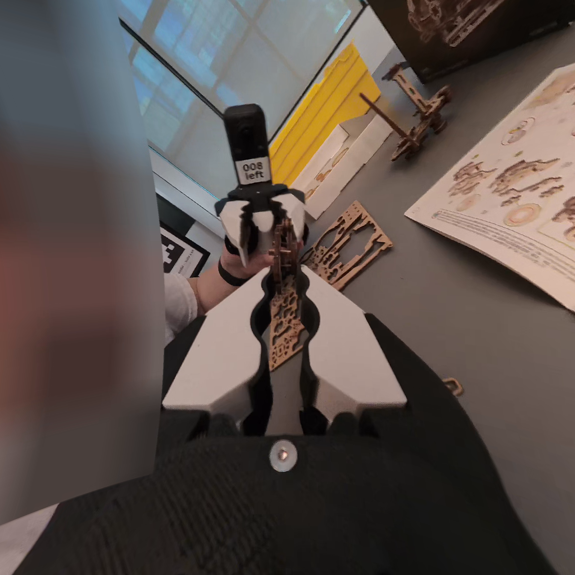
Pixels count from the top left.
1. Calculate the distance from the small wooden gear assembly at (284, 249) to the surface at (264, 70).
3.065 m
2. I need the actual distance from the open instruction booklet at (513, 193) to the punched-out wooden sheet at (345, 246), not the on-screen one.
0.160 m
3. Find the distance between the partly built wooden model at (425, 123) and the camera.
0.252 m
